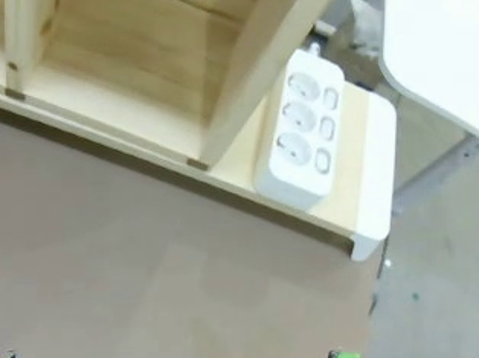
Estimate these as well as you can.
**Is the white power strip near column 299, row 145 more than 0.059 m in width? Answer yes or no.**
Yes

